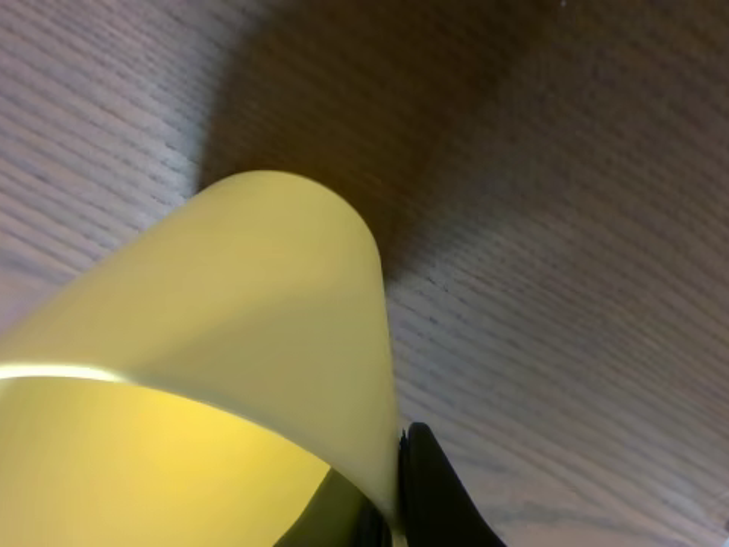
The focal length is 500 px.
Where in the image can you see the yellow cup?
(199, 350)

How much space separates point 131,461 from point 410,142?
9.9 cm

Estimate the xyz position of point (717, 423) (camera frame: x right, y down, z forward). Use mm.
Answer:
(123, 52, 164)

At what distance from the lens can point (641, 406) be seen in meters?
0.163

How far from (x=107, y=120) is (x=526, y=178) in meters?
0.105

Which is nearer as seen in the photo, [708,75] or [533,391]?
[708,75]

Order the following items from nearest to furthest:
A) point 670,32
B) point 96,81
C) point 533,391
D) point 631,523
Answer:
point 670,32, point 96,81, point 533,391, point 631,523

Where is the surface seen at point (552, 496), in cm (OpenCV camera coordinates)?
(7.8, 9.2, 19.9)

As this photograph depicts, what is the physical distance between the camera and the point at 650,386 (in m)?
0.158

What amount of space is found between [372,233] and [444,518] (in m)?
0.087

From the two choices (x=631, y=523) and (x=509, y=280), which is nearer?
(x=509, y=280)

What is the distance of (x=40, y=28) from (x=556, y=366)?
166mm

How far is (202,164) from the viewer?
0.428ft

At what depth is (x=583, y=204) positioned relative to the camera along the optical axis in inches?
4.86

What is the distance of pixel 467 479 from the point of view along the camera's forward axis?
0.199 metres

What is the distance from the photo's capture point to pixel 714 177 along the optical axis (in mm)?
115

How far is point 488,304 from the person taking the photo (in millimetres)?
146

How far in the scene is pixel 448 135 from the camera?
118 mm
